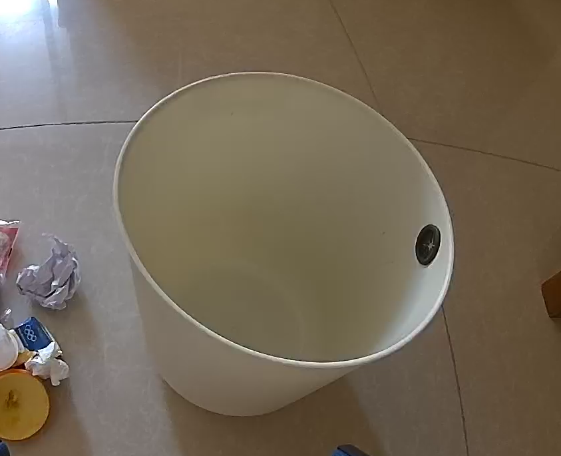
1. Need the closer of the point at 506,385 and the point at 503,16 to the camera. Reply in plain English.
Closer: the point at 506,385
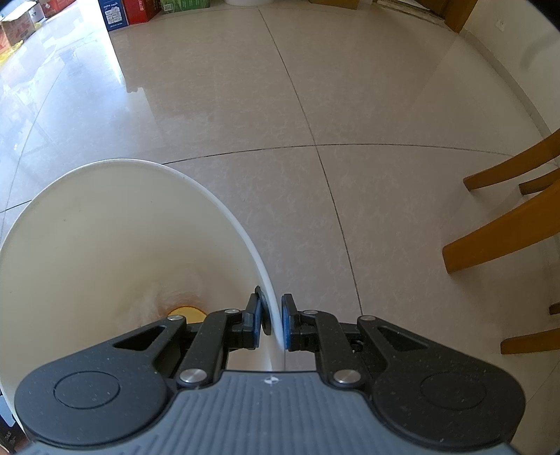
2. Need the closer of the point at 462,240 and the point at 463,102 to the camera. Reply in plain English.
Closer: the point at 462,240
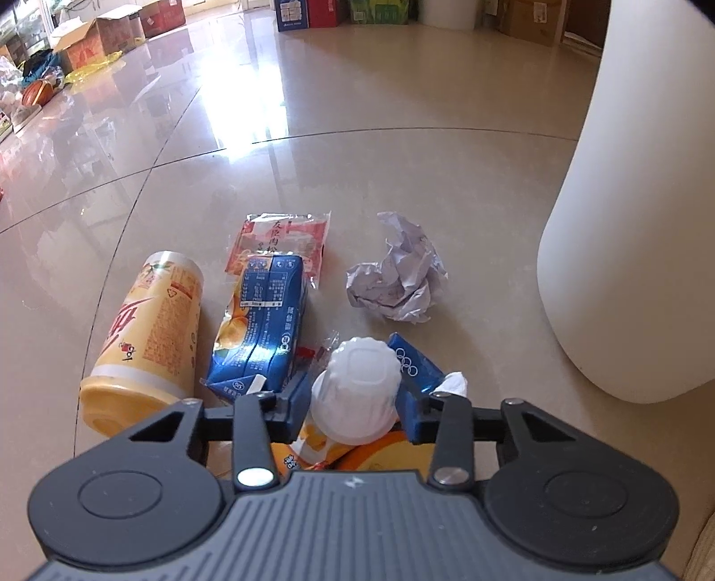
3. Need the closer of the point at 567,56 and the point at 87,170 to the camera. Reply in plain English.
Closer: the point at 87,170
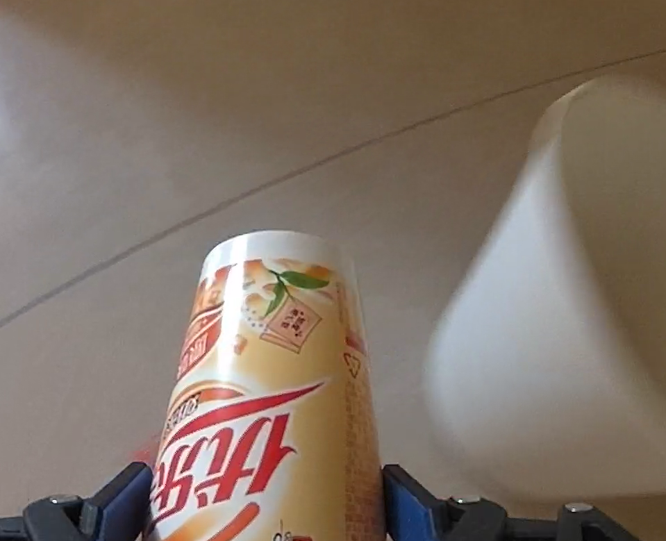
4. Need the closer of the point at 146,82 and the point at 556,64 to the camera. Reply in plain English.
Closer: the point at 146,82
